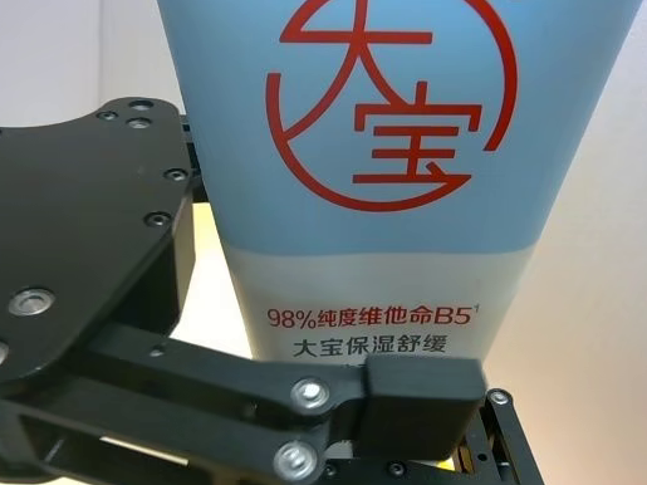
1. Checking: how far is the point at (167, 398) from my camera right now? (in cm)
8.0 centimetres
2. nearer the camera? the point at (612, 196) or the point at (530, 114)
the point at (530, 114)
3. So how far is the point at (35, 426) from the point at (570, 5)? (in cm)
10.3 centimetres
4. Distance of the point at (570, 5) from camera < 16 centimetres? Yes or no?
yes
5. Let me know the depth of the point at (35, 426). (in cm)
7.7 centimetres
6. How far is the point at (329, 106) from the point at (530, 114)? (in cm)
3.2 centimetres
7. I'd like the distance from the camera to the point at (329, 106). (in cm)
7.8 centimetres
